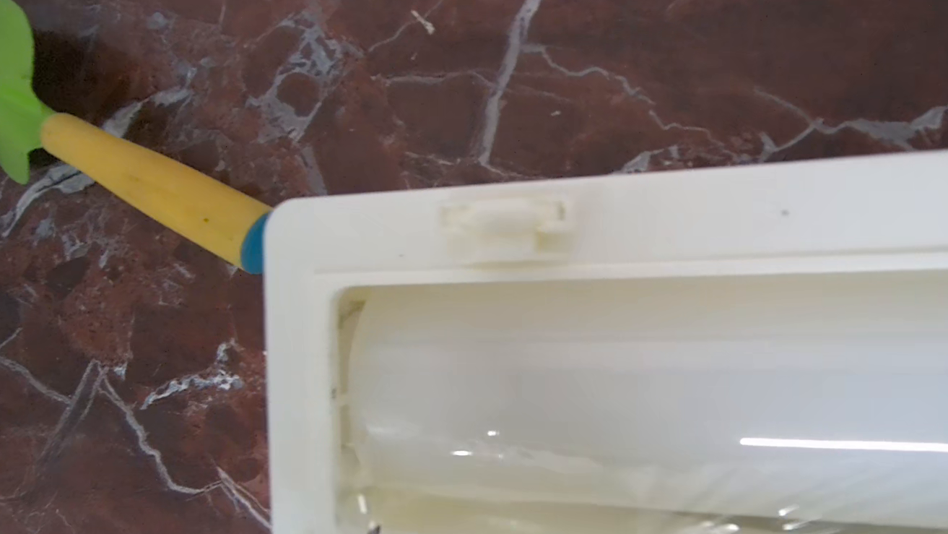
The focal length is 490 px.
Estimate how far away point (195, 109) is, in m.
0.211
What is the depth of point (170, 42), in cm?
21.4
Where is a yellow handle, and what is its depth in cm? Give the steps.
Location: (206, 211)
Endpoints: (135, 206), (161, 155)
Size in the image = sqrt((161 - 135)^2 + (206 - 155)^2) = 57 px
True size ≈ 2.1 cm
Distance = focal length * true size / size in the image = 490 * 2.1 / 57 = 18.1 cm
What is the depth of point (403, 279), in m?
0.110
